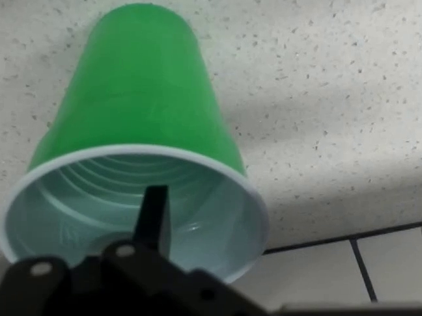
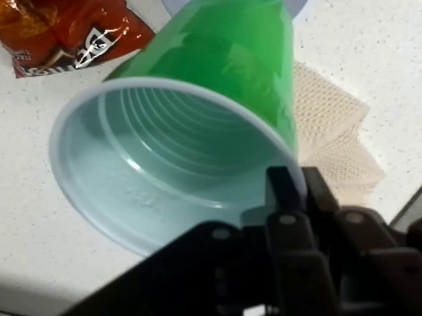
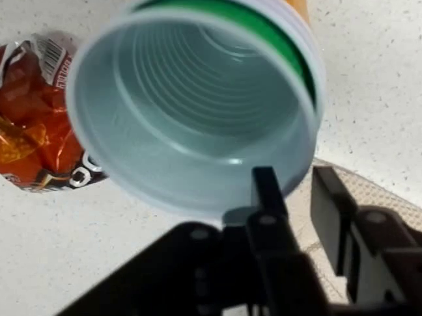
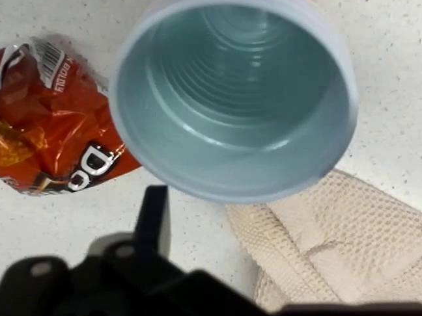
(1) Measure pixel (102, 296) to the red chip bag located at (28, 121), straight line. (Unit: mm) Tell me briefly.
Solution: Somewhere around 206 mm.
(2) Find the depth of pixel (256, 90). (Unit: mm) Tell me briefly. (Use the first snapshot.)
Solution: Approximately 278 mm.
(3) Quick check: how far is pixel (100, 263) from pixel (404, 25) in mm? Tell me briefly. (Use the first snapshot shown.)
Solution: ~210 mm
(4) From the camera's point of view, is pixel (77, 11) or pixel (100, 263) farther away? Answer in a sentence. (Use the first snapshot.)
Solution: That's pixel (77, 11).
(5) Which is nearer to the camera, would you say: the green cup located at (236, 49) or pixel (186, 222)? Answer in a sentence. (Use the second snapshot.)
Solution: The green cup located at (236, 49) is the nearer one.
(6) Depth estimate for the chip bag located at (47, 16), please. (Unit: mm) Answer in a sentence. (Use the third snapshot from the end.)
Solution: I'd estimate 342 mm.
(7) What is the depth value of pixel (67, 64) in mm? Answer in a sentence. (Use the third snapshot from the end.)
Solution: It's about 368 mm away.
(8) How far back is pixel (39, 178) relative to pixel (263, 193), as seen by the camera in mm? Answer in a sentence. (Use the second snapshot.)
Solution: The gap is 333 mm.
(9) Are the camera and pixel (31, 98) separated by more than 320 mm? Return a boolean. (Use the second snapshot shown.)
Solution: True
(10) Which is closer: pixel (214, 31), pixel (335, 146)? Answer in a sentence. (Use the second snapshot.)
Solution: The nearer one is pixel (214, 31).
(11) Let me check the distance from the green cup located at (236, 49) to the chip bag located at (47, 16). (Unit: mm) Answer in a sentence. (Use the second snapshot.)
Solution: I'd say 232 mm.
